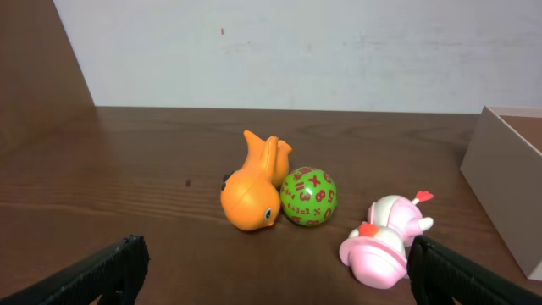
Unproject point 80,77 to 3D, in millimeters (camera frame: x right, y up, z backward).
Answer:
(-476, 185, -670)

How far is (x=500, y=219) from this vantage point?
30.3 cm

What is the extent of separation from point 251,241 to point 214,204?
0.083 metres

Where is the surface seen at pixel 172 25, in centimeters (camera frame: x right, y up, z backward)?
(-21.5, 27.0, -58.1)

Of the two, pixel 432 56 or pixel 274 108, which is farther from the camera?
pixel 274 108

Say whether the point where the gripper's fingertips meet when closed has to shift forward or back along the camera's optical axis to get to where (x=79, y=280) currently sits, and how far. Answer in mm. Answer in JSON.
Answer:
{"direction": "back", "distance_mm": 28}

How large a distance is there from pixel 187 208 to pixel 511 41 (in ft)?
2.065

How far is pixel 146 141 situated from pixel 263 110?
0.257 metres

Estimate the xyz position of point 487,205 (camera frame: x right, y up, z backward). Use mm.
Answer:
(262, -64, -333)

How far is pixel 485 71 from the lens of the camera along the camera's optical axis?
531 millimetres

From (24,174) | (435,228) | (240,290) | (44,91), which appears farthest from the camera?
(44,91)

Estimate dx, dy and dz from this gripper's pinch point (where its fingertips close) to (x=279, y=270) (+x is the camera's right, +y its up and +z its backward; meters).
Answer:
(0.007, -0.086, -0.183)

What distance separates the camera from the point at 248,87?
0.626 meters

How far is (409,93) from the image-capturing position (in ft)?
1.887

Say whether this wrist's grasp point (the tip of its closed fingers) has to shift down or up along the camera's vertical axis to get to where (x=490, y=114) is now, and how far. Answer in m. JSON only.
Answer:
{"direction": "up", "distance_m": 0.081}

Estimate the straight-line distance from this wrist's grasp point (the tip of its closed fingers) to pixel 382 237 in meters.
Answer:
0.187

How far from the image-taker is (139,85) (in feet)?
2.191

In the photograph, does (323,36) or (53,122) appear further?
(53,122)

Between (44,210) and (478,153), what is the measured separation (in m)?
0.591

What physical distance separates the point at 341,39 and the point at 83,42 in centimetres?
58.5

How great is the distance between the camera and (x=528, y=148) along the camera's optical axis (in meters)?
0.264

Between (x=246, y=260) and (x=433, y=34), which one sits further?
(x=433, y=34)

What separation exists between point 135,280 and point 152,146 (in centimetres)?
45.8

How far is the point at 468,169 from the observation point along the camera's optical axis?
0.392 m

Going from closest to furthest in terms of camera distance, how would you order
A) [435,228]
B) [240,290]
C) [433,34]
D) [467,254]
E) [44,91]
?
[240,290] < [467,254] < [435,228] < [433,34] < [44,91]

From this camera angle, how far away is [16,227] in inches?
13.50

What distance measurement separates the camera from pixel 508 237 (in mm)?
287
